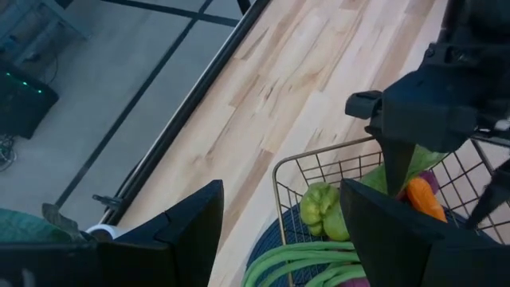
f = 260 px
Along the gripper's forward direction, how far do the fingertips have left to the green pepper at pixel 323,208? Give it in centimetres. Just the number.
16.8

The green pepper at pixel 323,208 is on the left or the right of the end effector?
right

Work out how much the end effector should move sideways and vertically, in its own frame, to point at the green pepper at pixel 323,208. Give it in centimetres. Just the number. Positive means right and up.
(6.7, -12.0)

